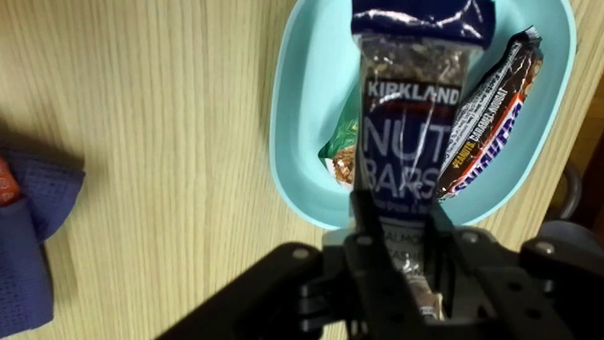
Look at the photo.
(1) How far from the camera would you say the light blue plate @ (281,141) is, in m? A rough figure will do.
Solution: 0.29
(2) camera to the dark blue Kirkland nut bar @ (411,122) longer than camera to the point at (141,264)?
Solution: No.
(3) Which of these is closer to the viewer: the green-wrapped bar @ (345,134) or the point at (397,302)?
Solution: point at (397,302)
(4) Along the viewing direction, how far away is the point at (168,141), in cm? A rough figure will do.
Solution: 30
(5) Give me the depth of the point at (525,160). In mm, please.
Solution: 311
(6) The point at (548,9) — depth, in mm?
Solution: 268
